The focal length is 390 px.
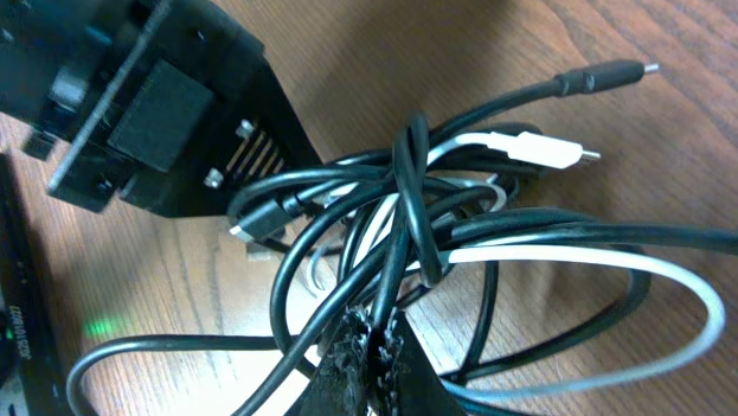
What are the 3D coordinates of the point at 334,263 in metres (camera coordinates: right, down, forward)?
(-0.019, 0.031, 0.217)

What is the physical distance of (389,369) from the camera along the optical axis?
0.235ft

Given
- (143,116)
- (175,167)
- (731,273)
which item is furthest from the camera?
(731,273)

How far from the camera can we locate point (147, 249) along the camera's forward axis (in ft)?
0.905

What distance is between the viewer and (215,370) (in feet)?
0.767

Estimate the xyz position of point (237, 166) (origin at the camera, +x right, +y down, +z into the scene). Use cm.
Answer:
(-4.9, -1.5, 14.3)

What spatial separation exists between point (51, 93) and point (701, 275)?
0.776 ft

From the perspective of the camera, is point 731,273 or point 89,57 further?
point 731,273

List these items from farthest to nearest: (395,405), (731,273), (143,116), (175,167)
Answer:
(731,273), (175,167), (143,116), (395,405)

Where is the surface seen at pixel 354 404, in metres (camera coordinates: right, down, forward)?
(-0.002, 0.032, 0.062)

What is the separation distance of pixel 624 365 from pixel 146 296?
28.4 centimetres

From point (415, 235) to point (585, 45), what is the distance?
16.7 cm

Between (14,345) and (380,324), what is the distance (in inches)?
12.54

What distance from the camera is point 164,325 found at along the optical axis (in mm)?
256

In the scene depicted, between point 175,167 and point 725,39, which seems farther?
point 725,39

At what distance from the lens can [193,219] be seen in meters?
0.264

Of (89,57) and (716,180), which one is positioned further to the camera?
(716,180)

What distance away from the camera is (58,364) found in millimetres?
283

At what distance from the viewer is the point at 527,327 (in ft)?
0.577

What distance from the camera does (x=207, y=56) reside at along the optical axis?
0.351ft

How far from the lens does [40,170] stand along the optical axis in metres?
0.346

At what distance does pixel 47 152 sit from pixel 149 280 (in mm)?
178

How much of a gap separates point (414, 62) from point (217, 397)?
9.13 inches
